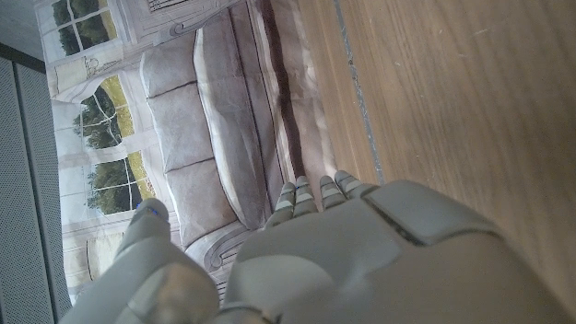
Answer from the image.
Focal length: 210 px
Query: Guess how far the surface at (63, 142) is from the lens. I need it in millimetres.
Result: Around 618mm.
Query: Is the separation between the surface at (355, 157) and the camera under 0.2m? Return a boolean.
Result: False
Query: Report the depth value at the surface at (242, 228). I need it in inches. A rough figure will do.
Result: Roughly 21in.
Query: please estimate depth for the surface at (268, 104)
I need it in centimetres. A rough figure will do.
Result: Estimated at 56cm.
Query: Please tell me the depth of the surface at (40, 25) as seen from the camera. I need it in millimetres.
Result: 646mm or so.
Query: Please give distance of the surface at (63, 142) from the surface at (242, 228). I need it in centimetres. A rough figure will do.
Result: Roughly 62cm in a straight line.
